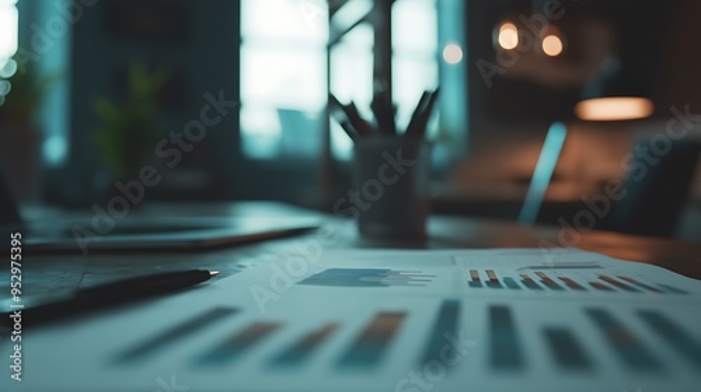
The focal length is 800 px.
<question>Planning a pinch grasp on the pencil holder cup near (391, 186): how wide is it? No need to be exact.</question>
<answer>0.08 m</answer>
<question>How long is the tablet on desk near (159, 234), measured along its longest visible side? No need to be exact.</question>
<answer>0.25 m</answer>
